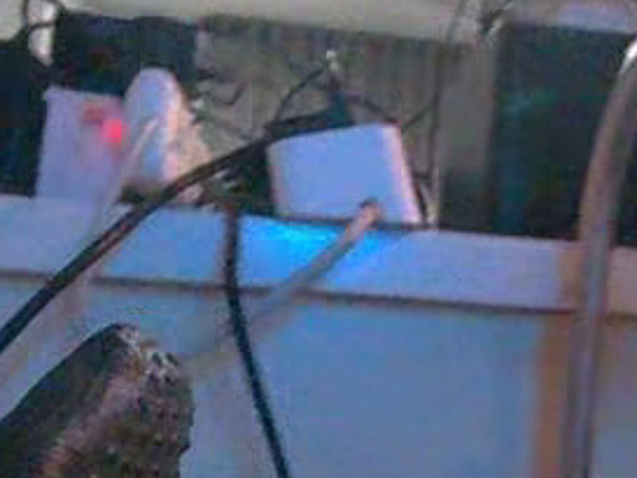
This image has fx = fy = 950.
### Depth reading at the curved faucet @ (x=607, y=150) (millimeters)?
Roughly 420 millimeters.

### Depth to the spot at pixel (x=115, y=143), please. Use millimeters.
Roughly 505 millimeters.

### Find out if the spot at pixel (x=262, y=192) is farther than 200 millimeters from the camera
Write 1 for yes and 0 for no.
1

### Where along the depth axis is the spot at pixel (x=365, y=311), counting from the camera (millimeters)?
Roughly 475 millimeters.

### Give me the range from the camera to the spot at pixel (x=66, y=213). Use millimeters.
Roughly 461 millimeters.

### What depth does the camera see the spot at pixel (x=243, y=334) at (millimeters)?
Roughly 433 millimeters.

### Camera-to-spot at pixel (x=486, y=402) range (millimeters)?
Roughly 477 millimeters.

